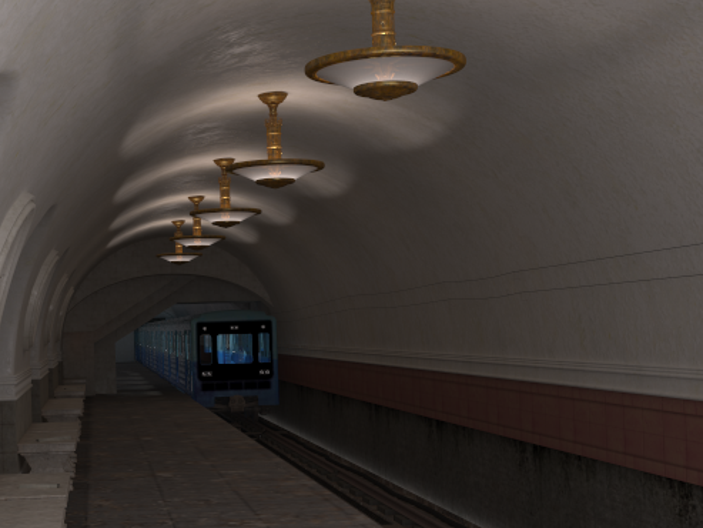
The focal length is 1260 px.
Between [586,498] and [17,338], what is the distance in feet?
19.9

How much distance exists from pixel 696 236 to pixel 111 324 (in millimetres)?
24687

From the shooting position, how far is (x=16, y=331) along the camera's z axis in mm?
12856

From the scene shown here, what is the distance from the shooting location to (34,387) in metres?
18.7

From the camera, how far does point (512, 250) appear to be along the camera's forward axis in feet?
45.3

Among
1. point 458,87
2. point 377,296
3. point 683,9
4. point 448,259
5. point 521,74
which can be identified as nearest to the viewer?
point 683,9

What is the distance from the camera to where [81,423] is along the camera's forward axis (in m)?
22.7

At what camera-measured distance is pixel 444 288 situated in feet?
55.3

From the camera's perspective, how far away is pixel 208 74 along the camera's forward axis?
36.2 feet

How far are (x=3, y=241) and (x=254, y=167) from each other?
4625 millimetres

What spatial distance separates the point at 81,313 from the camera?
32.0m

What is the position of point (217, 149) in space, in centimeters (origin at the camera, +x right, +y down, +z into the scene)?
(-175, -150, 1648)

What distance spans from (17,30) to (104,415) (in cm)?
2013

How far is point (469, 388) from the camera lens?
53.7 ft

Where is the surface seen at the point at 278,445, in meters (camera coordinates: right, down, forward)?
(-1.60, 4.01, 27.78)

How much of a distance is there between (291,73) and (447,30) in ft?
7.65

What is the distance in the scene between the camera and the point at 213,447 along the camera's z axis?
57.4ft

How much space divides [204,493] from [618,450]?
13.1ft

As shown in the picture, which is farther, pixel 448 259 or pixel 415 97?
pixel 448 259

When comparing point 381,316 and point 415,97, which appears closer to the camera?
point 415,97

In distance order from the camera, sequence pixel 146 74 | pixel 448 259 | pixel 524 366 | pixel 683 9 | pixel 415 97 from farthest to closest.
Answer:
pixel 448 259
pixel 524 366
pixel 415 97
pixel 146 74
pixel 683 9

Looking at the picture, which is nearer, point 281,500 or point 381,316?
point 281,500

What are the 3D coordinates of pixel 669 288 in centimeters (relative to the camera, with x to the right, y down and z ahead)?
(255, 21, 1062)
